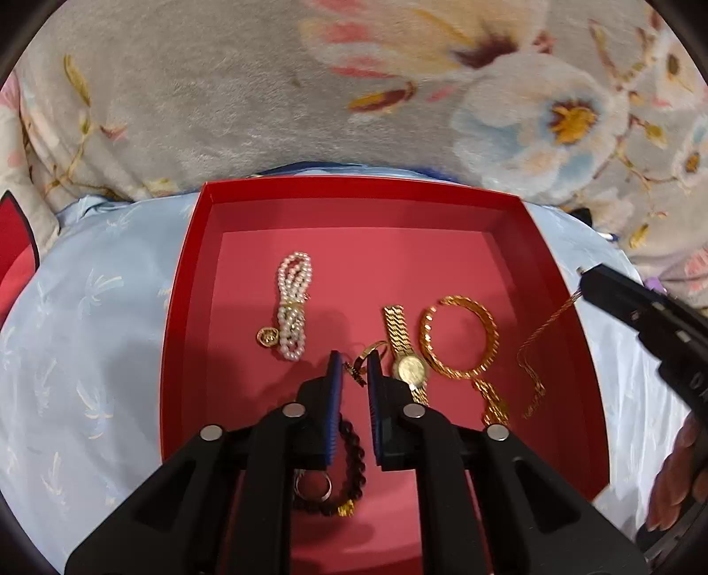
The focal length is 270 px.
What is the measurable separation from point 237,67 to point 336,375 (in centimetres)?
22.0

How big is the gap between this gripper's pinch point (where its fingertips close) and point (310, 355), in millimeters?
33

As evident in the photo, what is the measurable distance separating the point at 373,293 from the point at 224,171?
0.197 m

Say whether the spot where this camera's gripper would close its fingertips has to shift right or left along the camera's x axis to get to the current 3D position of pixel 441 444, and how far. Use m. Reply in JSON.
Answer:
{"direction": "right", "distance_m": 0.023}

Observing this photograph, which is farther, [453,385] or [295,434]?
[453,385]

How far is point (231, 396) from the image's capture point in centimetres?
13.2

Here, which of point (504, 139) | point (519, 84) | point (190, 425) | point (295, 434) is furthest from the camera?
point (504, 139)

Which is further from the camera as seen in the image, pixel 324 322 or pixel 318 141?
pixel 318 141

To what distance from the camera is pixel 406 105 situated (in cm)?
18.9

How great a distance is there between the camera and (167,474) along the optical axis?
45mm

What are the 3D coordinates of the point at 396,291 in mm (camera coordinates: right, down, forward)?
(28, 3, 180)

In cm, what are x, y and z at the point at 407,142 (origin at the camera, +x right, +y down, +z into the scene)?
(5.0, -13.6, 22.7)

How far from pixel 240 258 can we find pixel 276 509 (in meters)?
0.162

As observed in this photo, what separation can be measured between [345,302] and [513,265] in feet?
0.475

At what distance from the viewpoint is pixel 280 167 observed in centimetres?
24.4

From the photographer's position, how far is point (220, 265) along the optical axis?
171 mm

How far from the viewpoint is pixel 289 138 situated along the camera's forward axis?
215mm

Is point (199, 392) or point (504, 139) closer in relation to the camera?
point (199, 392)

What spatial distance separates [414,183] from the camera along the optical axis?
173 mm

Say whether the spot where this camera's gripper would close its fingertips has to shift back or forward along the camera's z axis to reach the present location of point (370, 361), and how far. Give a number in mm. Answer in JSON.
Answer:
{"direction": "back", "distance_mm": 19}

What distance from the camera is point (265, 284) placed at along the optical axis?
0.169m

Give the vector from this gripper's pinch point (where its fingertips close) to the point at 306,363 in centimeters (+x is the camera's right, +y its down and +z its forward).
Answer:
(-2.7, 0.9, 1.8)

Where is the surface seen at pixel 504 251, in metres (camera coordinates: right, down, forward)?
(0.131, -0.031, 0.211)

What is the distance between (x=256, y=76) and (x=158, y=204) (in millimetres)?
158

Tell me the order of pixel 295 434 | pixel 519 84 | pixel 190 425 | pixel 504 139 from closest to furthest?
pixel 295 434
pixel 190 425
pixel 519 84
pixel 504 139

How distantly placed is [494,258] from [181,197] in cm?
30.2

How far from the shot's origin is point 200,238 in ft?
0.459
